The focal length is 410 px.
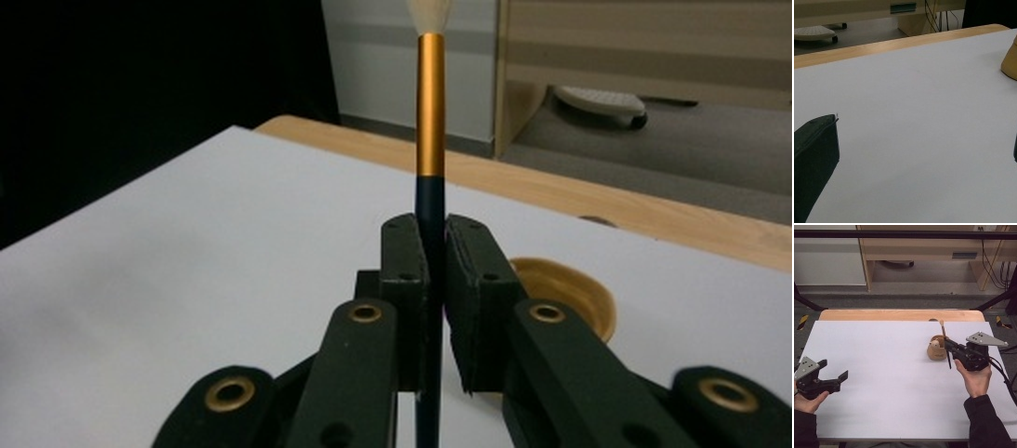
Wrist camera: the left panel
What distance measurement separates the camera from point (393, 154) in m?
0.57

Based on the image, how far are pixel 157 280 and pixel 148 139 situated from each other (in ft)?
3.36

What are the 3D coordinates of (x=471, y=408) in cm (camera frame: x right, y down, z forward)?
(5.0, 12.0, 26.3)

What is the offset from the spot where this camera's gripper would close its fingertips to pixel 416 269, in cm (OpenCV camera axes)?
(-0.5, 0.2, -3.3)

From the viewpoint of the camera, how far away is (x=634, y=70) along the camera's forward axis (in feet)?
4.03

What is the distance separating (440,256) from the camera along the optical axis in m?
0.10

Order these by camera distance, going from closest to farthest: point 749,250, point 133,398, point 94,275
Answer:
1. point 133,398
2. point 749,250
3. point 94,275

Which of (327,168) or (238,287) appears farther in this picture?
(327,168)

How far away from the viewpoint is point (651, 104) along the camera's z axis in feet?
6.17

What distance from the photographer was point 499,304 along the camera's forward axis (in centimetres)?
7.6

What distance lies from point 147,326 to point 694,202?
1540 mm

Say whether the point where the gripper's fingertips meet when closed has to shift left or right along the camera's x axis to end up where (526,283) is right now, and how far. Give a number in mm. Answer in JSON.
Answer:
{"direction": "right", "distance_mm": 78}

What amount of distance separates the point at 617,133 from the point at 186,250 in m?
1.76

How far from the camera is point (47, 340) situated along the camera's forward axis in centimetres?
34.3

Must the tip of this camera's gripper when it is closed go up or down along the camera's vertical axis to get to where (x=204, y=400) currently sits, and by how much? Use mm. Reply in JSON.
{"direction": "down", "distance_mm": 18}

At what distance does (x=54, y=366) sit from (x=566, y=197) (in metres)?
0.50

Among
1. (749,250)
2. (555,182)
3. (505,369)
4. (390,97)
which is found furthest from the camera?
(390,97)

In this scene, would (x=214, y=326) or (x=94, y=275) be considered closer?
(x=214, y=326)

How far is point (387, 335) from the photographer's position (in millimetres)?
65

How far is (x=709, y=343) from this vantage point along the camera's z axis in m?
0.28

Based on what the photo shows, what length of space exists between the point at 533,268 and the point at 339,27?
170.5 centimetres

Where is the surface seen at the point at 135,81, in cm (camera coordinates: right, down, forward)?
(-73.6, -40.4, 114.2)

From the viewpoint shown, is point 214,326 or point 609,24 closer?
point 214,326

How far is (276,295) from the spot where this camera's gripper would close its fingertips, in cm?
27.8

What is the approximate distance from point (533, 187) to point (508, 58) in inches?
43.45

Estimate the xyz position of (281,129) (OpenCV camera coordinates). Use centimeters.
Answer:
(-19.1, -15.8, 68.1)

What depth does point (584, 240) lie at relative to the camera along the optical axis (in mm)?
374
